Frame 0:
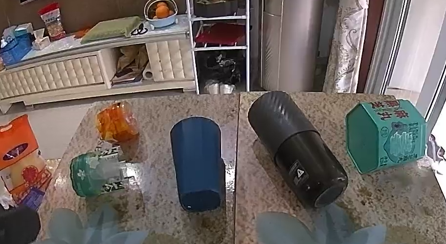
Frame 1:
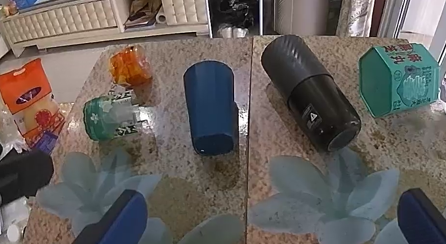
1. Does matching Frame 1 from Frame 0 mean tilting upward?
No.
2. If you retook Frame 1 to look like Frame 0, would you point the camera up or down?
Up.
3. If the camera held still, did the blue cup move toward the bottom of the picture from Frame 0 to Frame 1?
No.
